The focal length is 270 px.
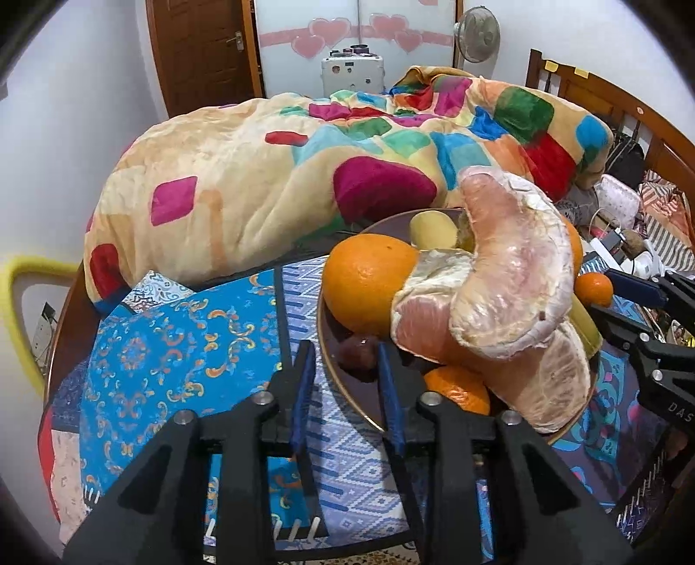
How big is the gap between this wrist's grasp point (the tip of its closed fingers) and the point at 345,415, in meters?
0.04

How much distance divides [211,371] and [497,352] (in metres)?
0.16

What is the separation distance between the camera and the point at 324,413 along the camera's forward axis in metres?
0.13

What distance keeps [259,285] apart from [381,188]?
0.670ft

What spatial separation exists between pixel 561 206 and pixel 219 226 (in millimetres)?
684

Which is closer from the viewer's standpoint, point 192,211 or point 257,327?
point 257,327

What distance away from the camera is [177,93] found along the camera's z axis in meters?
1.55

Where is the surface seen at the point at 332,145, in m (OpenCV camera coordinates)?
(-0.022, -0.191, 0.346)

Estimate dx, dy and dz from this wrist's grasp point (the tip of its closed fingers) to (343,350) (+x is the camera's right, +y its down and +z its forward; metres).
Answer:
(-0.002, 0.000, 0.000)

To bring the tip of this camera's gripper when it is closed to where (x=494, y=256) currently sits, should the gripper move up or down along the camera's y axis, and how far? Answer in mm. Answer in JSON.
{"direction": "up", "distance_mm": 44}

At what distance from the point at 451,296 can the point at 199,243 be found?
344mm

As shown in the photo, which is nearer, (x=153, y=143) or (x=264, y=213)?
(x=264, y=213)

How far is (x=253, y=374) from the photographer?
0.15 m

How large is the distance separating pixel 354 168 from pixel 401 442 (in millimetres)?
319

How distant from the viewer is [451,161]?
16.51 inches

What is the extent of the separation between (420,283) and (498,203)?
0.05 meters

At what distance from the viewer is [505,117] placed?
478 mm

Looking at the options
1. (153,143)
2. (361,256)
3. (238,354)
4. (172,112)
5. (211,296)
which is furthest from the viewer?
(172,112)

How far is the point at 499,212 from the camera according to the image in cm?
9.9

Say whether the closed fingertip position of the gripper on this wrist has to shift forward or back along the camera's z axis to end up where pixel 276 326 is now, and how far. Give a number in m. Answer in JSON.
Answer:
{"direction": "forward", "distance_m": 0.042}

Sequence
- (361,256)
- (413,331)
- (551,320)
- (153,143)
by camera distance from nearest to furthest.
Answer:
(551,320) → (413,331) → (361,256) → (153,143)

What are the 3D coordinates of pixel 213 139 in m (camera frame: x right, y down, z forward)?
(-0.290, -0.302, 0.465)

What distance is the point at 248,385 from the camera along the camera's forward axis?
0.14 meters

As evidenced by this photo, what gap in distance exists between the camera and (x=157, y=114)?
63.18 inches

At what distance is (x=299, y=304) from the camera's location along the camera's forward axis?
0.599ft

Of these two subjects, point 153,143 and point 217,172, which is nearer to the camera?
point 217,172

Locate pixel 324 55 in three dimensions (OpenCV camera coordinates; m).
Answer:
(-0.156, -1.493, 1.308)
